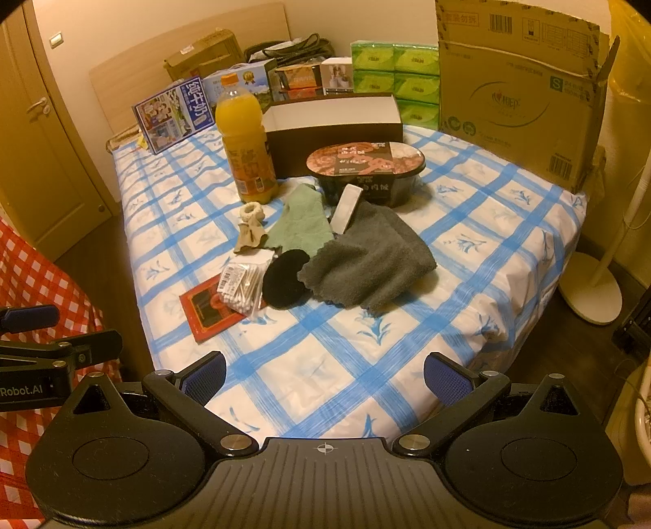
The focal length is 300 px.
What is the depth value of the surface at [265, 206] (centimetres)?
I'd estimate 60.5 centimetres.
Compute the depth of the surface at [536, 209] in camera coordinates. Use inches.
19.1 inches, roughly.
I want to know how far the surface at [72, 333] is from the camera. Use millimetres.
Roughly 636 millimetres.
